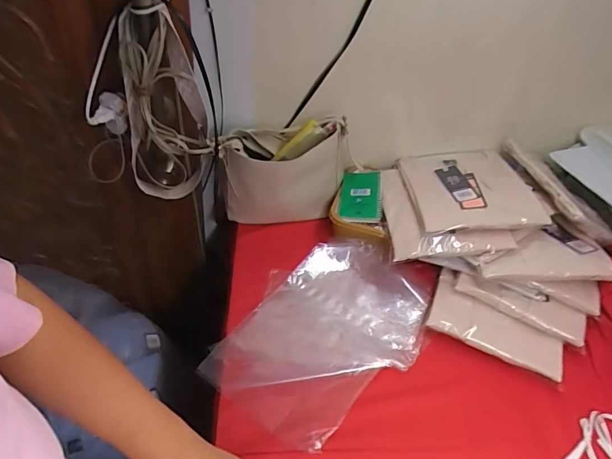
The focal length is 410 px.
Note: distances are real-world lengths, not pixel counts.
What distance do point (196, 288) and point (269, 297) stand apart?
409 millimetres

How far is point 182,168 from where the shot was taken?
2.444 ft

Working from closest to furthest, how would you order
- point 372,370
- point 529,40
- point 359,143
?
1. point 372,370
2. point 529,40
3. point 359,143

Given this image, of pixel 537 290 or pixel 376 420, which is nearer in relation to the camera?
pixel 376 420

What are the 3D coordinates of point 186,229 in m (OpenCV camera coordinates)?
(-0.288, 0.000, 0.987)

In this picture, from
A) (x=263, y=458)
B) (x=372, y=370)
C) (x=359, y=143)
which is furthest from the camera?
(x=359, y=143)

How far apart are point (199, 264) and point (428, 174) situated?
599 millimetres

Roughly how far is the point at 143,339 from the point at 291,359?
1.616ft

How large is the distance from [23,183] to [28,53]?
0.897 feet

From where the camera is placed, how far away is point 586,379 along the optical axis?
2.177ft

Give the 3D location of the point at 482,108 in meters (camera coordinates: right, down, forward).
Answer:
(0.425, -0.292, 1.007)

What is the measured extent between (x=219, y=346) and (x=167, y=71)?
1.445 feet

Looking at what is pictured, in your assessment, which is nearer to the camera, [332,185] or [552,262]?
[552,262]

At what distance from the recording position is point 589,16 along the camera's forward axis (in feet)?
2.65

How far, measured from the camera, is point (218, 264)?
3.484 ft

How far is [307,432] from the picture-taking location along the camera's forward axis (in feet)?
1.84

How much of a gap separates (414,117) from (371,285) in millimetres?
469

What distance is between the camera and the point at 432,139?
3.582ft

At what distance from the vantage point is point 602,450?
602 millimetres

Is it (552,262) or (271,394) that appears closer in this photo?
(271,394)

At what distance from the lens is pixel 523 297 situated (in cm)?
73.0

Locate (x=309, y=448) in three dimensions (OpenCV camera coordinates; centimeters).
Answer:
(0.5, 28.6, 54.9)

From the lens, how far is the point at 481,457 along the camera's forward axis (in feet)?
1.95
